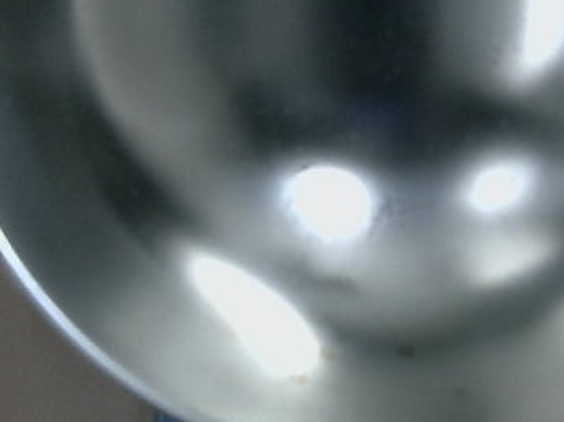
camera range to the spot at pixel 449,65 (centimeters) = 12
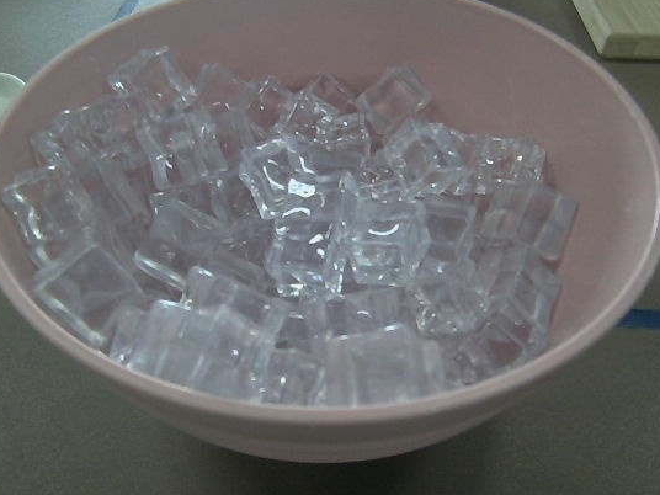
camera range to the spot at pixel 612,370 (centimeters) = 23
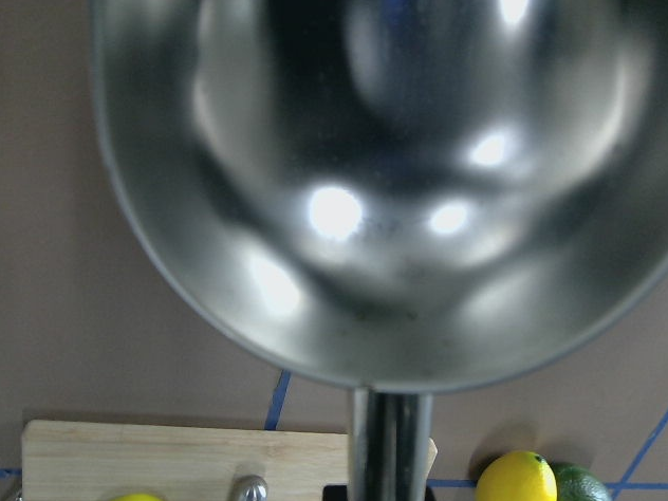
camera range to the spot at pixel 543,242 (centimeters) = 15
